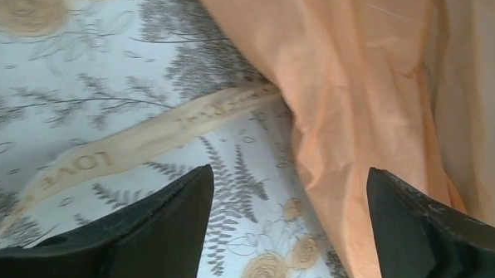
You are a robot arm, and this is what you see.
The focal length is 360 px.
Question: how far away is the beige printed ribbon seen at 111,155 from the camera in this shot
In cm, please.
Answer: 21.8 cm

Question: Check: the beige printed ribbon seen at 111,155 lies to the left of the end effector?
Answer: Yes

